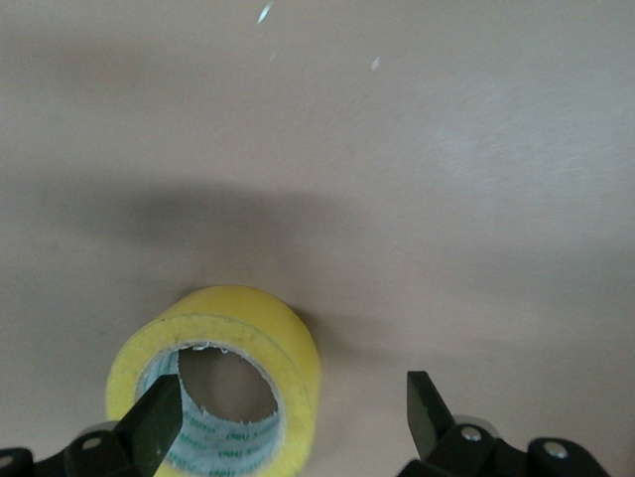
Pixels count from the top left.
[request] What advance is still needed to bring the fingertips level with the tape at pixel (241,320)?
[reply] approx. 16 millimetres
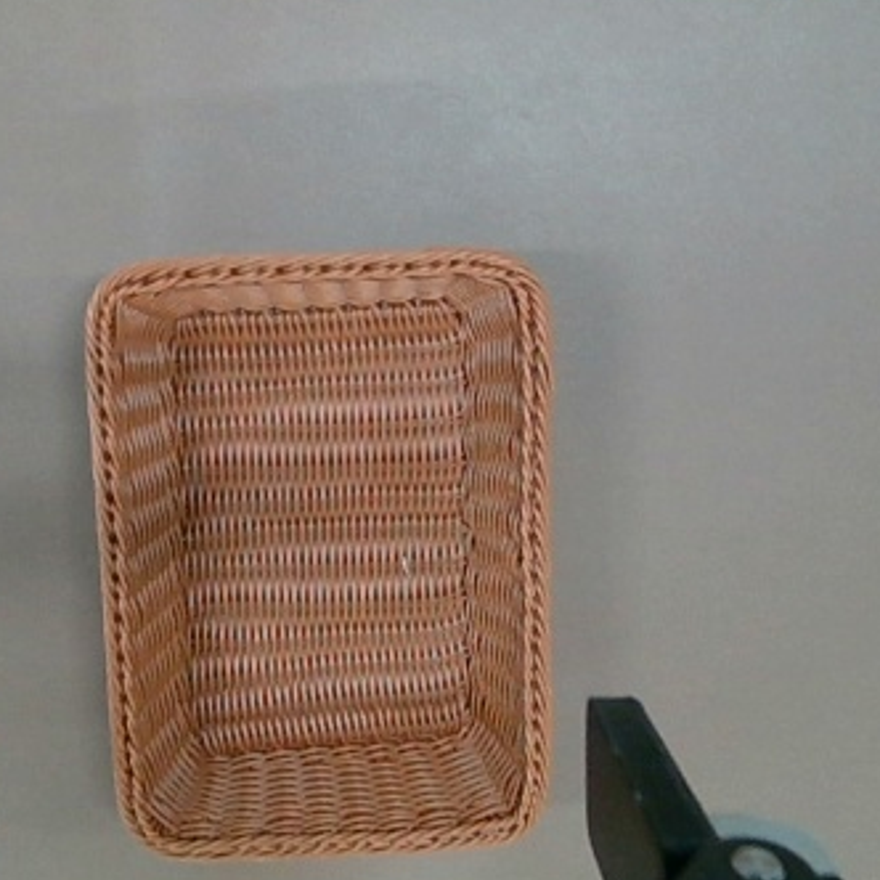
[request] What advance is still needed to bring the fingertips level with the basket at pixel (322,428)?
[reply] approx. 435 millimetres
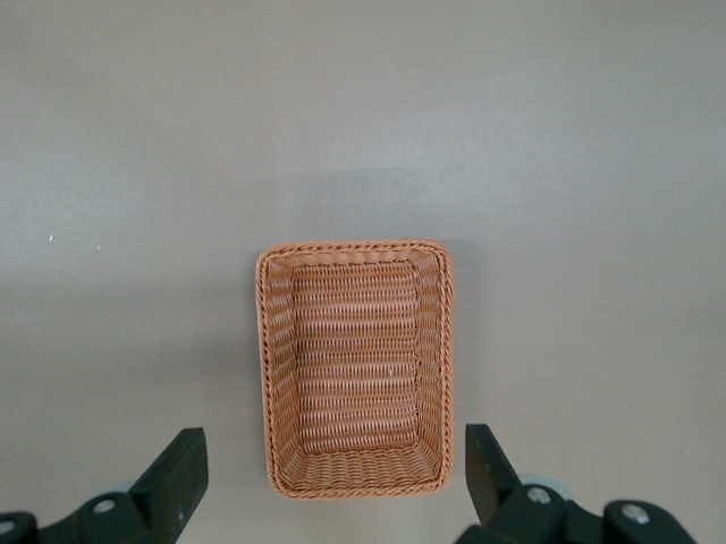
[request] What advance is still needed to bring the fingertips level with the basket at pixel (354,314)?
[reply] approx. 438 millimetres
